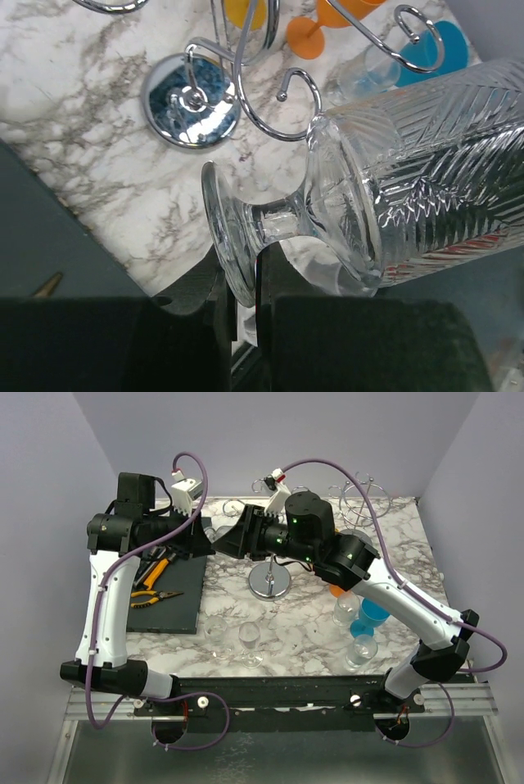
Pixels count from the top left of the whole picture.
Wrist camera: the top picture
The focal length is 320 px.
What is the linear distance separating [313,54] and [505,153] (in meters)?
0.523

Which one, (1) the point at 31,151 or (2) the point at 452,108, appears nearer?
(2) the point at 452,108

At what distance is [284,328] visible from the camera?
32 mm

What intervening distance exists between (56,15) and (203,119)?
232 mm

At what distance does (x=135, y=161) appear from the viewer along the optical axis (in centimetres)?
45.0

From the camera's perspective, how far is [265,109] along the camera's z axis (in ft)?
1.723

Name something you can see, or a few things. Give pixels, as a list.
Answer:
- clear ribbed wine glass (409, 172)

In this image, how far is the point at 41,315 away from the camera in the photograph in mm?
33

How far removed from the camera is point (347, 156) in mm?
94

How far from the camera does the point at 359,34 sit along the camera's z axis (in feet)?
1.968

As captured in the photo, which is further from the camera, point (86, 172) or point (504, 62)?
point (86, 172)

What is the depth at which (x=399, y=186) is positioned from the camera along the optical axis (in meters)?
0.090

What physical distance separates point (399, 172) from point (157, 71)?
1.472ft

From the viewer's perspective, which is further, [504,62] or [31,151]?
[31,151]

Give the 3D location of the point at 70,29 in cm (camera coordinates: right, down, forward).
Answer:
(-26.3, -23.1, 42.8)

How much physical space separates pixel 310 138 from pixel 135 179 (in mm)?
389

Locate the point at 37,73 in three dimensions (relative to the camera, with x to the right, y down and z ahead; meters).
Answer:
(-0.296, -0.164, 0.412)

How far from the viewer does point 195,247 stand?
47.5cm
